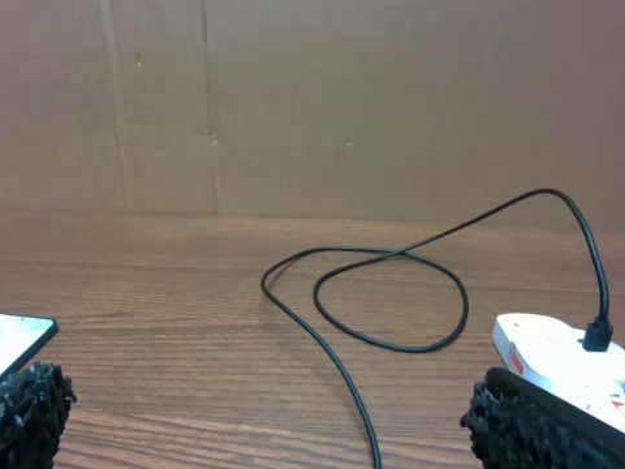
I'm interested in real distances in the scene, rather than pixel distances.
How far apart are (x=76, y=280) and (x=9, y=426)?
45.5cm

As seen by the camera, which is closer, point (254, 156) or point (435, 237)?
point (435, 237)

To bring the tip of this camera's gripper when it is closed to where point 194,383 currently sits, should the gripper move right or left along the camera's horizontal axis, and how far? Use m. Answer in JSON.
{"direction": "left", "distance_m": 0.087}

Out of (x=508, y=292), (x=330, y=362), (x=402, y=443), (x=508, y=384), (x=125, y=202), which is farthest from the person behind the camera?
(x=125, y=202)

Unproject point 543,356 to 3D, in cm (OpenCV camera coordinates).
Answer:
(15.9, 8.4, 30.5)

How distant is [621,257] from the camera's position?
1.777 feet

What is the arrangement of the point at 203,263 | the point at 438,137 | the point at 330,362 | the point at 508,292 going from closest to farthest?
the point at 330,362
the point at 508,292
the point at 203,263
the point at 438,137

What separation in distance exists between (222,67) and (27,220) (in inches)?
14.99

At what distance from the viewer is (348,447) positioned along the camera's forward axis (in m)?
0.289

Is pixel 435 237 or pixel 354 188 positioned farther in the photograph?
pixel 354 188

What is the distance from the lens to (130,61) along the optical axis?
21.87 inches

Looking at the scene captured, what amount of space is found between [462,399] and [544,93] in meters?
0.414

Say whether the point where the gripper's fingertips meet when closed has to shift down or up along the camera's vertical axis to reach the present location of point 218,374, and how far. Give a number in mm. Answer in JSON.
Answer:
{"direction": "down", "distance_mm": 81}

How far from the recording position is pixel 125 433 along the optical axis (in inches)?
11.37

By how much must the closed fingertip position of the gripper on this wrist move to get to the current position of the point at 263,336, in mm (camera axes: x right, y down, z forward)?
(-37, 60, 294)

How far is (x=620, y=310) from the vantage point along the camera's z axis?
44.0cm

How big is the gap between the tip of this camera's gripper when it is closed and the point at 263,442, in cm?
22.3

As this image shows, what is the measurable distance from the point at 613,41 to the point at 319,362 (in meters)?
0.512

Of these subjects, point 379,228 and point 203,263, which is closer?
point 203,263

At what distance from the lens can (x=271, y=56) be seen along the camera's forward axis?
1.794 ft

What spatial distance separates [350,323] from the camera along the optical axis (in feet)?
1.341

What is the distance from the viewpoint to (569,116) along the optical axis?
0.562m

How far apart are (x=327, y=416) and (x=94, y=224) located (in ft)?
1.549

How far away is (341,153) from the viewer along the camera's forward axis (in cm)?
59.3

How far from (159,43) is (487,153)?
1.518 ft

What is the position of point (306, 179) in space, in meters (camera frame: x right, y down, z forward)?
(-0.010, -0.080, 0.610)

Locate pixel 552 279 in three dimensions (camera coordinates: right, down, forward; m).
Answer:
(0.265, 0.050, 0.490)
